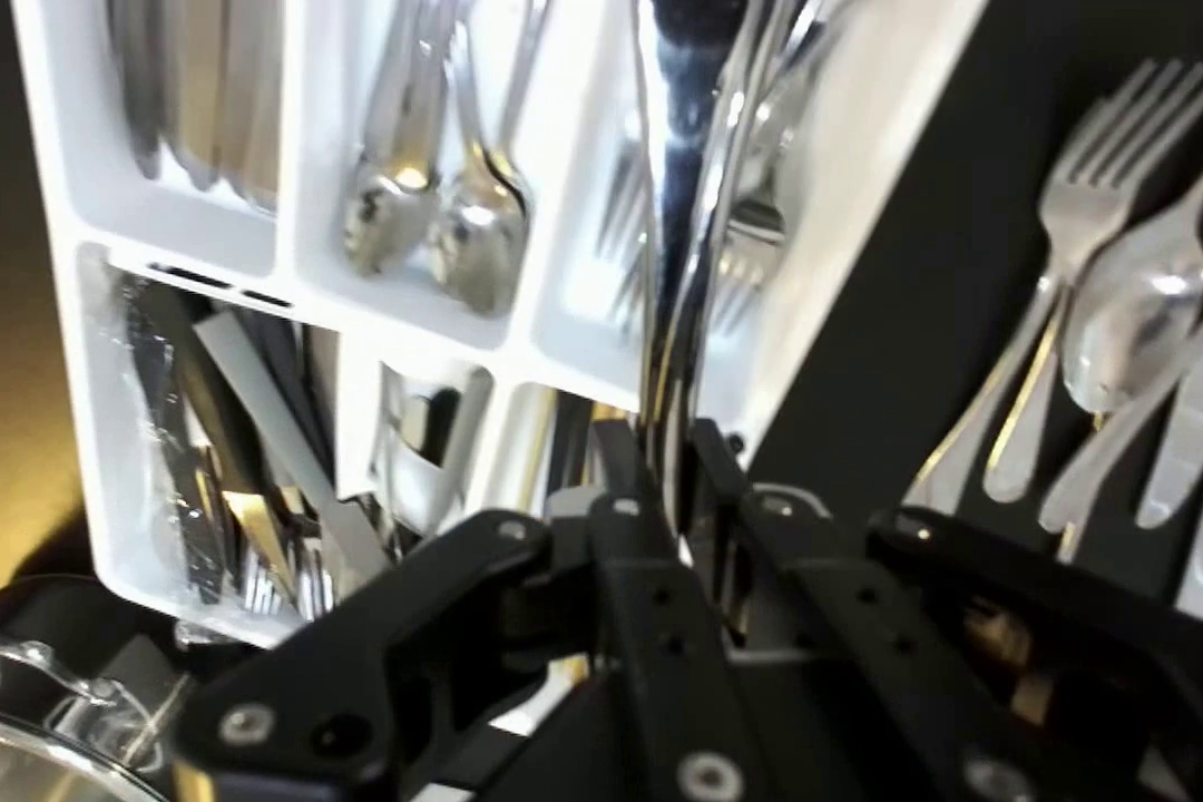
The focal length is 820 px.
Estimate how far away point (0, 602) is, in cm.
47.3
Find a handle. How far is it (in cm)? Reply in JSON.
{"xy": [1011, 463], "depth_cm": 33.4}
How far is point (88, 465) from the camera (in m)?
0.390
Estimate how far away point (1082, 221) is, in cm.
27.8
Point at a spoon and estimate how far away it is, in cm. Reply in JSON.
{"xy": [481, 224], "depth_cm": 30.4}
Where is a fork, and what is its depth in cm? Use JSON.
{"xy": [1125, 135], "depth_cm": 26.5}
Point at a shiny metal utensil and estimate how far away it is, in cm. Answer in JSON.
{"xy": [392, 198], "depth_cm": 31.1}
